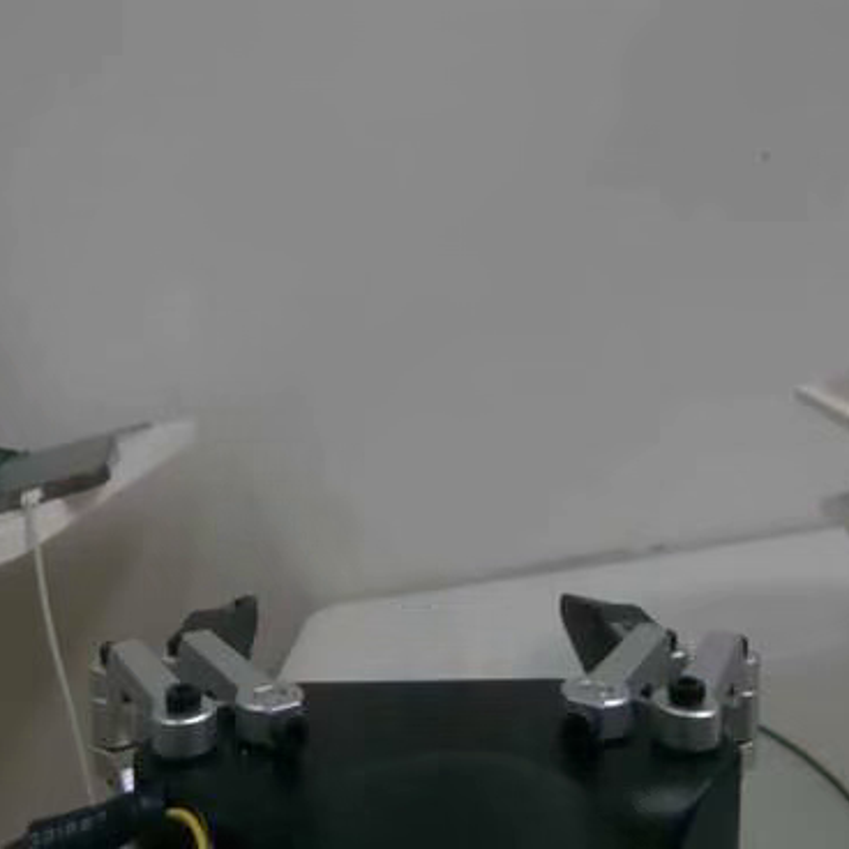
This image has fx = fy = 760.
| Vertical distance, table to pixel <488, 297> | 254 mm |
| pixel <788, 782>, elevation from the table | 0 mm |
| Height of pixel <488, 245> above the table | 298 mm |
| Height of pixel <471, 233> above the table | 311 mm |
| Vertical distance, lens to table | 279 mm |
